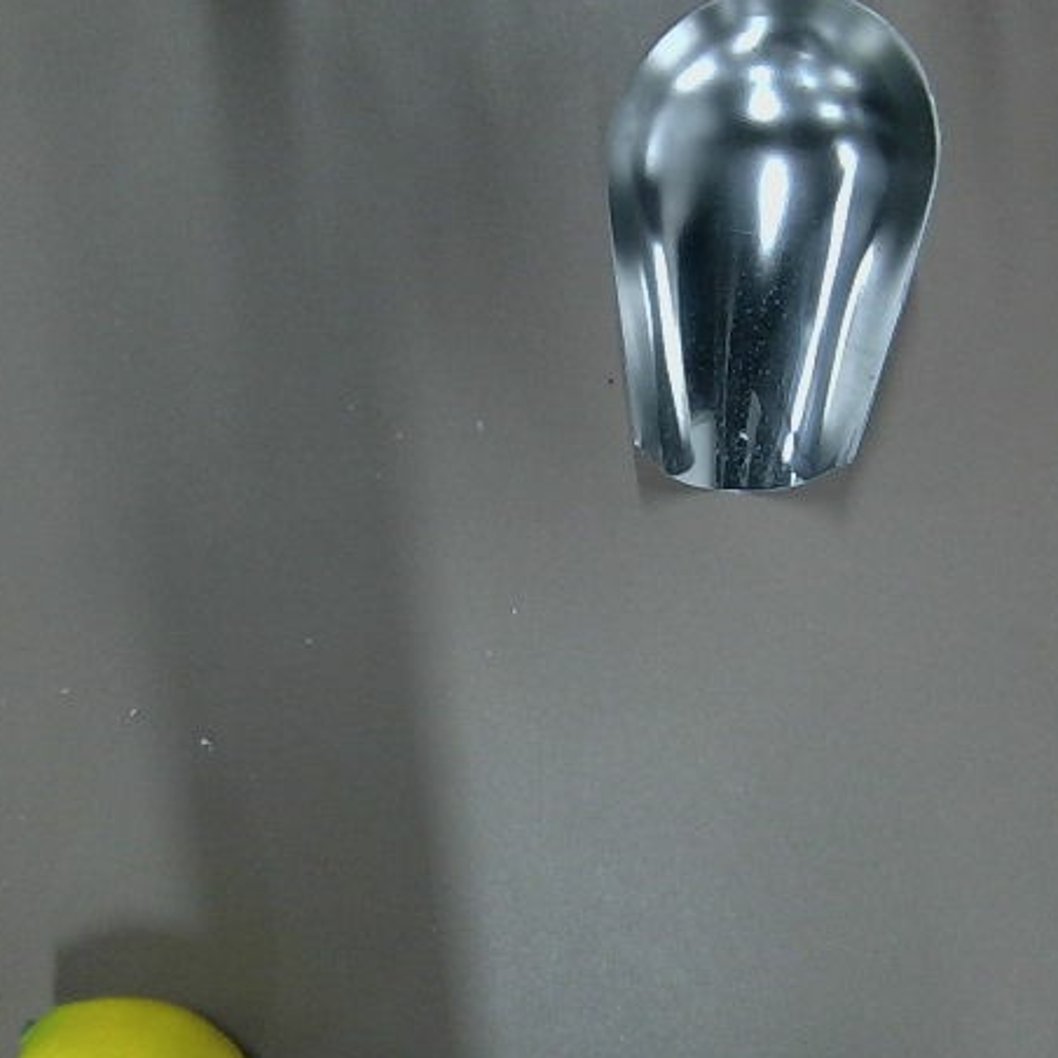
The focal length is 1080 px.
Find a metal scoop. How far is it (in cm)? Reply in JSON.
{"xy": [775, 134], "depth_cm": 32.5}
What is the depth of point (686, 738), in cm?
36.3
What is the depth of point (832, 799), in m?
0.36
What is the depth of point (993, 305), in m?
0.35
